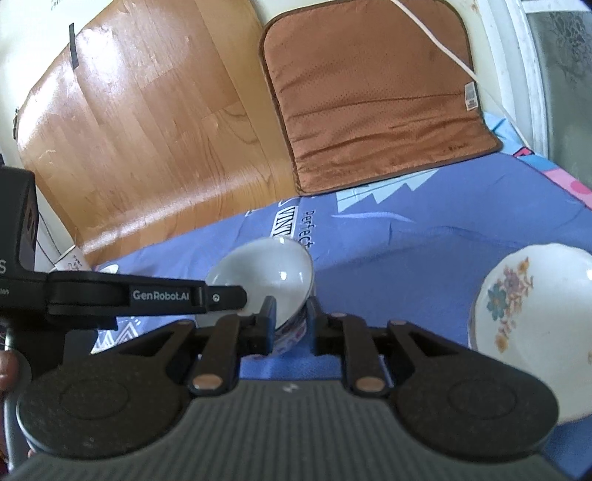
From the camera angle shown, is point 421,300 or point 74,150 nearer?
point 421,300

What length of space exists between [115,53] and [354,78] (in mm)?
481

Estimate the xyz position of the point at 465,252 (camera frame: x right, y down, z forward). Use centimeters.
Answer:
(15.0, 1.2, 19.9)

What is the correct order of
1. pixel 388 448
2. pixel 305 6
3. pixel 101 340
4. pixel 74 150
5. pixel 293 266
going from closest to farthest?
pixel 388 448 → pixel 293 266 → pixel 101 340 → pixel 305 6 → pixel 74 150

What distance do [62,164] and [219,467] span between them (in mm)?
812

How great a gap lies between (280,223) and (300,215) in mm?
31

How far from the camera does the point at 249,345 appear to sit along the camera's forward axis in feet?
0.289

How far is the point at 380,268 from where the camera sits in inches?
9.03

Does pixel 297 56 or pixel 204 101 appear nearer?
pixel 297 56

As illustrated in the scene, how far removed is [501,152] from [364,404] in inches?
17.82

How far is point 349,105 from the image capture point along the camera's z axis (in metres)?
0.423

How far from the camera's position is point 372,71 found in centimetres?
38.1

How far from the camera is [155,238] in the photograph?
58.2 centimetres

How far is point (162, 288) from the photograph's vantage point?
0.121 metres

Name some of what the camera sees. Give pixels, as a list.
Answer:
- floral plate (525,318)

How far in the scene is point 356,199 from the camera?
37.0 cm

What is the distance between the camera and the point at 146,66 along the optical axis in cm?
41.2

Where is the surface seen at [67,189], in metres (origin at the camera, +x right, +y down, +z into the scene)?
(-0.621, -0.133, 0.583)
